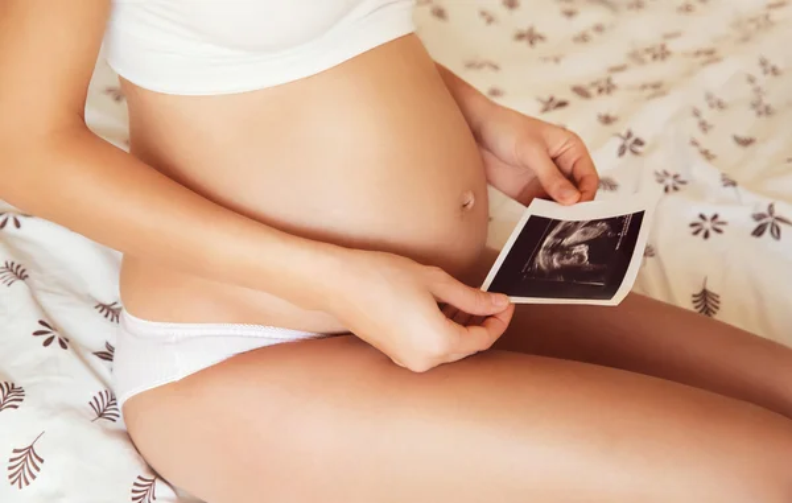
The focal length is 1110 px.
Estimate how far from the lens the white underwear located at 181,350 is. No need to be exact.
101 cm
